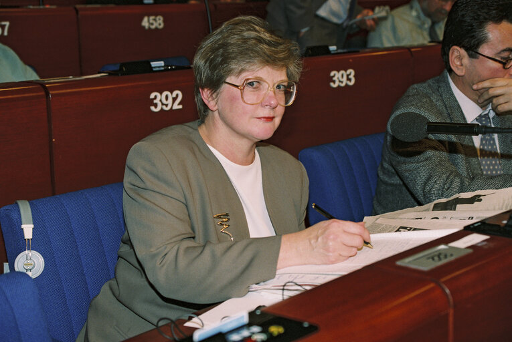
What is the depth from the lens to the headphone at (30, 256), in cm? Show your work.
Edge pixels: (28, 202), (28, 275)
Physical size parallel to the image plane ≈ 19.4 cm
Size in pixels = 275 - 202 = 73 px
Focal length ≈ 640 px
Depth = focal length · physical size / size in pixels = 640 · 19.4 / 73 = 170.1 cm
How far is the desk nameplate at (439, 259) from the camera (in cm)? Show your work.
Edge pixels: (396, 263), (472, 250)
Physical size parallel to the image plane ≈ 13.5 cm
Size in pixels = √((472 - 396)² + (263 - 250)²) = 77 px
Depth = focal length · physical size / size in pixels = 640 · 13.5 / 77 = 112.2 cm
